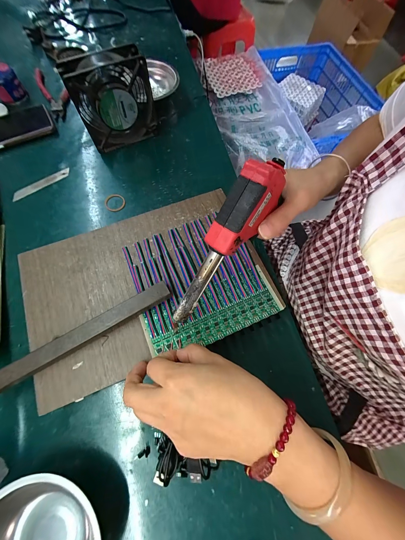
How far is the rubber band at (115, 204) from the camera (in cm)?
36.1
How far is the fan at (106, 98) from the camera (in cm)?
35.7
